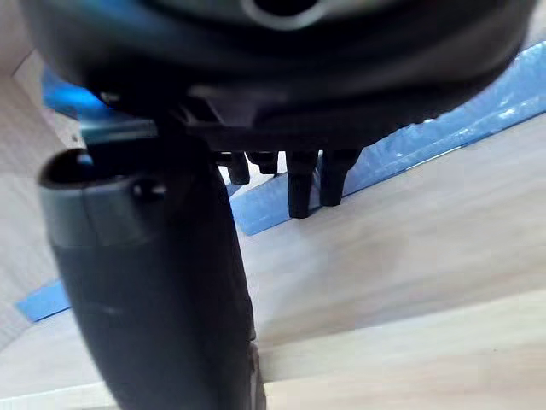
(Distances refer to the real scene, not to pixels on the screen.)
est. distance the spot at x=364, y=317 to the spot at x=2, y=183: 0.592 meters
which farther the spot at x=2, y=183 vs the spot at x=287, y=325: the spot at x=2, y=183
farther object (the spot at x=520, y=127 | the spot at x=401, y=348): the spot at x=520, y=127
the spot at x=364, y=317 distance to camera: 0.080 meters
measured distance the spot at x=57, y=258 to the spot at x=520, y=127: 0.198 meters
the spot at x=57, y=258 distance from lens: 0.051 meters
